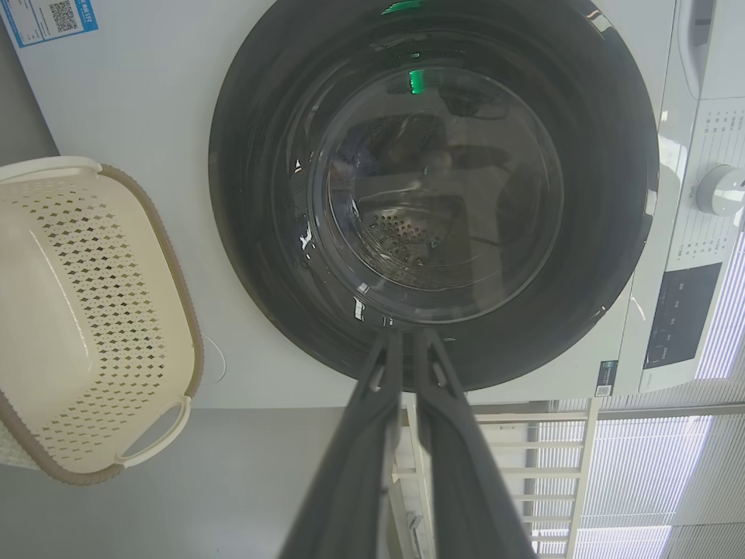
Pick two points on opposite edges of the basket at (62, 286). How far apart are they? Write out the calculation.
Real size ≈ 27.7 cm
Opposite edges: (62, 157), (62, 480)
Apparent size = 480 - 157 = 323 px
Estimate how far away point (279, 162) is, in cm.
39.9
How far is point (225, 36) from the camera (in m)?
0.36
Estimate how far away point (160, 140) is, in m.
0.41
